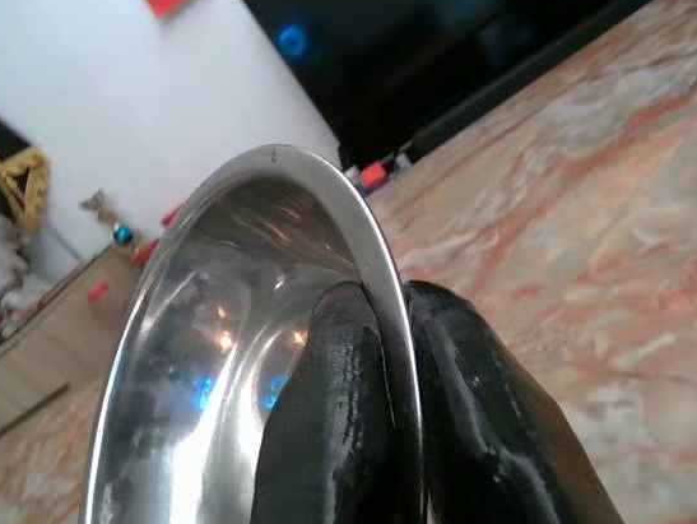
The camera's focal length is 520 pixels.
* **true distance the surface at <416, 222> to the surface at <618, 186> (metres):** 0.271
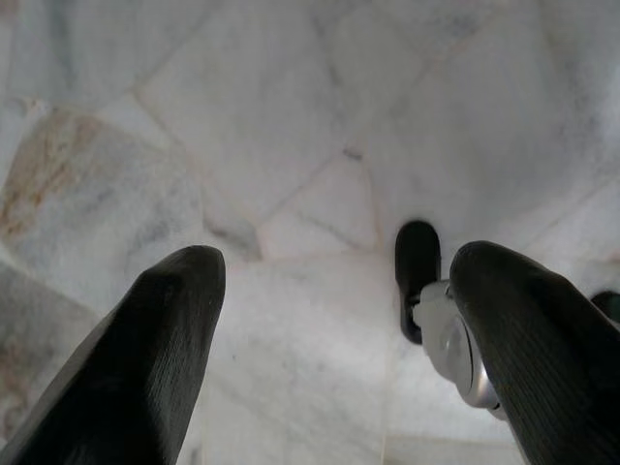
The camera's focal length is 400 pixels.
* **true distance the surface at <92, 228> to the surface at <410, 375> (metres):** 0.624
